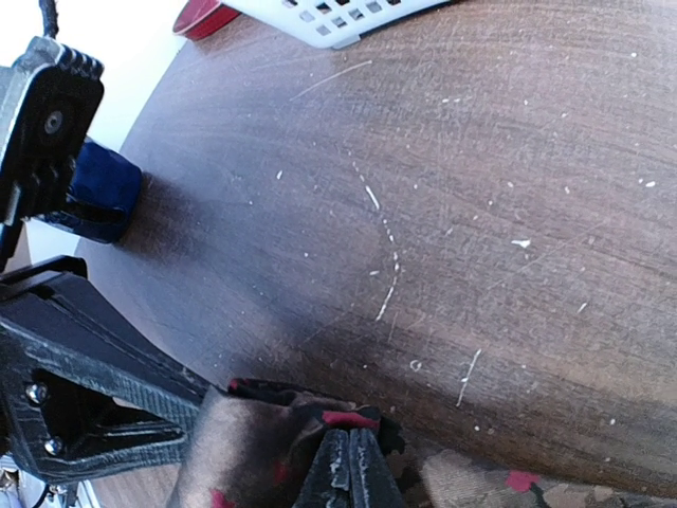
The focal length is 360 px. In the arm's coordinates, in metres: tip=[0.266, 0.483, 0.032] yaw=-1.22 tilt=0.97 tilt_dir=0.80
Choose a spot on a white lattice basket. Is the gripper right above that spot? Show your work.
White lattice basket: pixel (325, 23)
Going straight down, the gripper lands at: (349, 445)
Error right in the image ≈ -0.001 m
Error up in the image ≈ 0.188 m
Image right, in the arm's axes = (cos(yaw), sin(yaw)) = (cos(-1.22), sin(-1.22)) = (0.344, -0.939)
Image up, in the arm's axes = (-sin(yaw), cos(yaw)) = (0.939, 0.344)
Move = error right × image right + error up × image up = -0.001 × (0.344, -0.939) + 0.188 × (0.939, 0.344) = (0.176, 0.066) m
New position = tip + move = (0.266, 0.483) + (0.176, 0.066) = (0.442, 0.549) m
Length of the move = √(0.176² + 0.066²) = 0.188 m
Lined up (within 0.02 m)? 0.188 ≥ 0.02, so no
